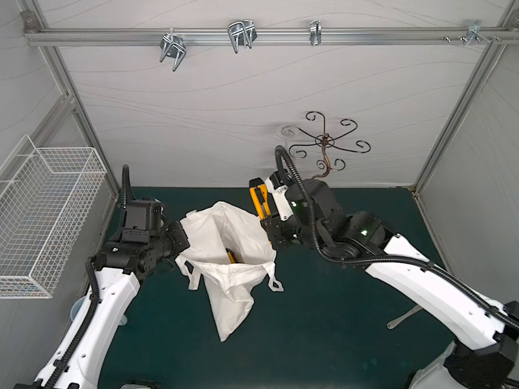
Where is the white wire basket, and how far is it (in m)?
(18, 239), 0.696 m
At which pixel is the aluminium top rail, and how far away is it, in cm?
(32, 37), 79.0 cm
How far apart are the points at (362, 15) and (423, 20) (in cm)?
17.0
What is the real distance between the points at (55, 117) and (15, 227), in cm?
33.4
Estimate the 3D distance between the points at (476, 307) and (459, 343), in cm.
6.0
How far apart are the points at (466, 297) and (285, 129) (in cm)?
65.8
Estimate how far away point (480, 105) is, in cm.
94.7
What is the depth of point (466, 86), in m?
0.957
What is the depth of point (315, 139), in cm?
93.0
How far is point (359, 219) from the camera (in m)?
0.495
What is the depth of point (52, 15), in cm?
81.0
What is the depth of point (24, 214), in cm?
73.3
